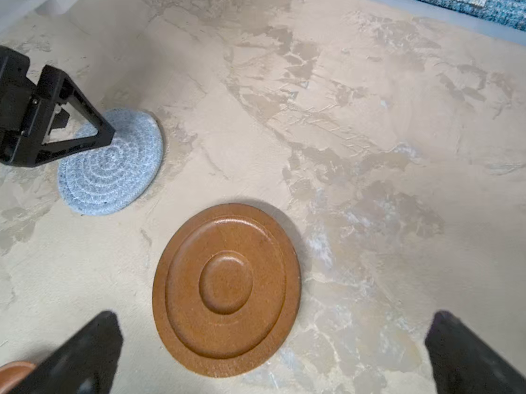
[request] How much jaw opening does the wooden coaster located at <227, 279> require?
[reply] I'd put it at 11 cm.
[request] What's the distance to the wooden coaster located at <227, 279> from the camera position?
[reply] The wooden coaster located at <227, 279> sits about 23 cm away.
